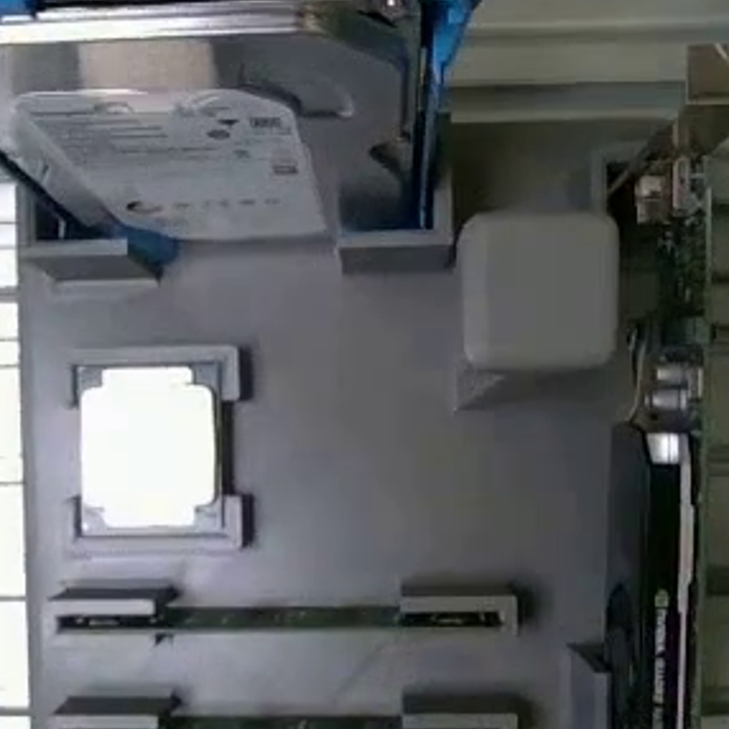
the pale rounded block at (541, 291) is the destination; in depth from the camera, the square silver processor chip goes closer
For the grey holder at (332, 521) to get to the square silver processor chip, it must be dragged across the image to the left.
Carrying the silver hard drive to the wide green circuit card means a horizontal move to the right in the frame.
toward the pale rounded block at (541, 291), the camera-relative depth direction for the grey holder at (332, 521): closer
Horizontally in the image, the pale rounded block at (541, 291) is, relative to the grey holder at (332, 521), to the right.
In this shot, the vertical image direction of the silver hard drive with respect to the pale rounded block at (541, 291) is up.
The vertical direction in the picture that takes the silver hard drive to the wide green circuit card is down.
